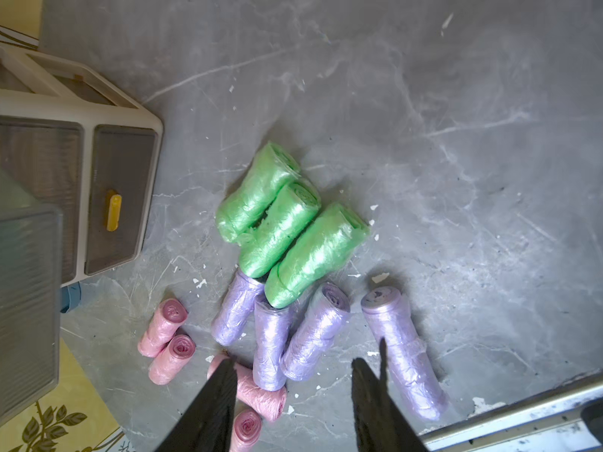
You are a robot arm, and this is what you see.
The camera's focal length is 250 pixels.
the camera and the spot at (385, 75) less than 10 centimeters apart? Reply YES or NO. NO
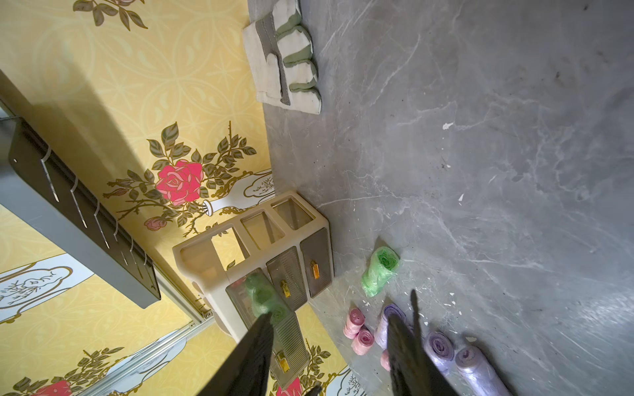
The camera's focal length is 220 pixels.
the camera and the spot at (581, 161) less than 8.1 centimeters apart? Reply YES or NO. NO
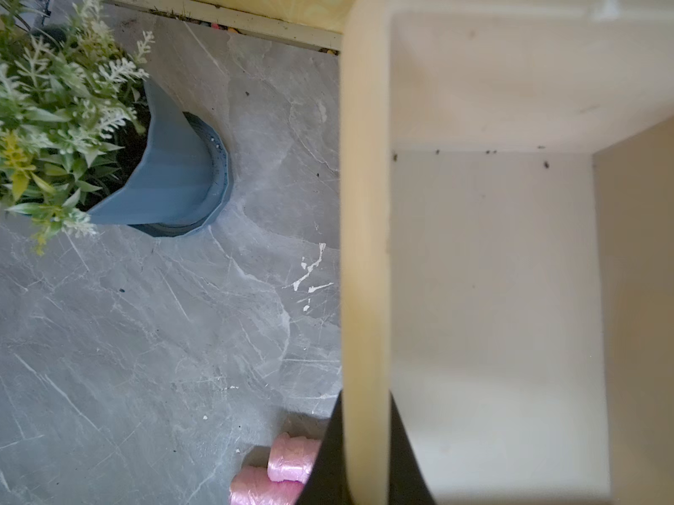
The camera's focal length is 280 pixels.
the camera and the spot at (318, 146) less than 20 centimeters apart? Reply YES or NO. NO
